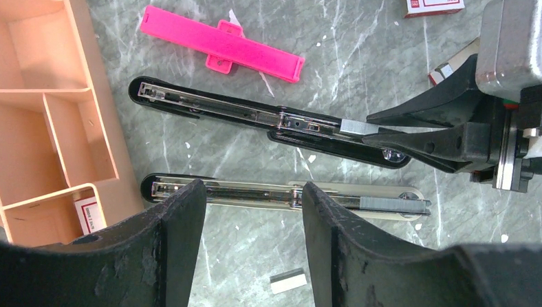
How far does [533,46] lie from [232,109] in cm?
21.8

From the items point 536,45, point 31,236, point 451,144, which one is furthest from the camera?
point 31,236

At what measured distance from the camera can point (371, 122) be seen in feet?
0.90

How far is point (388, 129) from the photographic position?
278 millimetres

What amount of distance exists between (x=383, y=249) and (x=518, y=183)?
13.8 centimetres

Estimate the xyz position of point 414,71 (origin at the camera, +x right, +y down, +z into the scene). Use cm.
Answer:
(15.9, -9.1, 33.0)

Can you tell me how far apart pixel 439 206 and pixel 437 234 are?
31mm

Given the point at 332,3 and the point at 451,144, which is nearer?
the point at 451,144

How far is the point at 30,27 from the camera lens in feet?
0.84

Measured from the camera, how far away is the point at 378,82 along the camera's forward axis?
325 millimetres

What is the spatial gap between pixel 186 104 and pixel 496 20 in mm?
230

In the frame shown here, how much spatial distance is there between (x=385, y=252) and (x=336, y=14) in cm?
31.2

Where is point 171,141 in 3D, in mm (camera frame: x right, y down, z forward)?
(-100, -12, 296)

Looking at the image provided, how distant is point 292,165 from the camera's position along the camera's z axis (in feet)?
1.02

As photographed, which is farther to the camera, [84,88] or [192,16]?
[192,16]

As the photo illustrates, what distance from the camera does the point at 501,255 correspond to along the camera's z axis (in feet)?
0.11

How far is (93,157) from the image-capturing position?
0.27 metres

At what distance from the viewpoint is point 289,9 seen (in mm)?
313

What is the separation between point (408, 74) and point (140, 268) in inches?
13.28

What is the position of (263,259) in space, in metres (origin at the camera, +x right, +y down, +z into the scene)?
(-0.008, 0.110, 0.307)

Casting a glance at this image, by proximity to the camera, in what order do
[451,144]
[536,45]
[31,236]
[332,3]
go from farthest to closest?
[332,3] > [31,236] > [451,144] > [536,45]

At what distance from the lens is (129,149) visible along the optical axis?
0.955 feet
